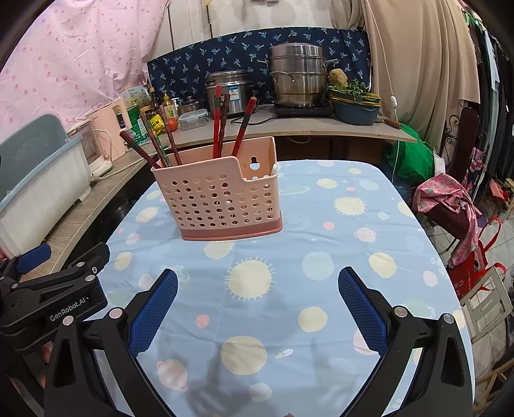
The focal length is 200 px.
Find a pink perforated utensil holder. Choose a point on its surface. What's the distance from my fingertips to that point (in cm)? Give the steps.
Where the fingertips would meet: at (259, 270), depth ≈ 12.9 cm
Pink perforated utensil holder: at (222, 199), depth ≈ 28.8 cm
Ahead = object depth - fingertip depth = 28.8 - 12.9 = 15.9 cm
Right of the fingertips ≈ -5.4 cm
Down from the fingertips ≈ -6.1 cm
Straight-line distance = sqrt(ahead^2 + right^2 + down^2) = sqrt(15.9^2 + (-5.4)^2 + (-6.1)^2) = 17.9 cm
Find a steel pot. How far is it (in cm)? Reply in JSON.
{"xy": [236, 83], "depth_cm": 82.2}
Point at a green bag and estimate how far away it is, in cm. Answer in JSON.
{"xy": [414, 164], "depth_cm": 73.9}
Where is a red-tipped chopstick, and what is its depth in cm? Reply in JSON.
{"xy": [252, 102], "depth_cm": 20.1}
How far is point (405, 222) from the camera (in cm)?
30.6
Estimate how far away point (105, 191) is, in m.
0.433
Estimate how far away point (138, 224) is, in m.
0.402
